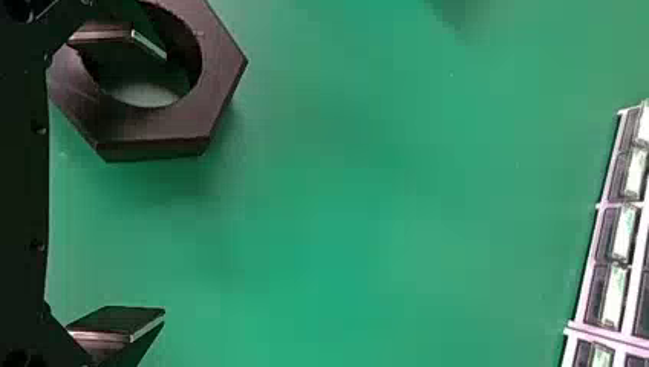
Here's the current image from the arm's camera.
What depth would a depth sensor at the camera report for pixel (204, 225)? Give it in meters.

About 0.204 m from the camera.

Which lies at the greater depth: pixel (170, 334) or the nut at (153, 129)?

Pixel (170, 334), it's more distant.

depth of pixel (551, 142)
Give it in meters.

Close to 0.397 m.

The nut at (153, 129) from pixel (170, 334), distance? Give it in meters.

I'd say 0.120 m.

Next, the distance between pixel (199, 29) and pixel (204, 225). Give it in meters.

Roughly 0.111 m.

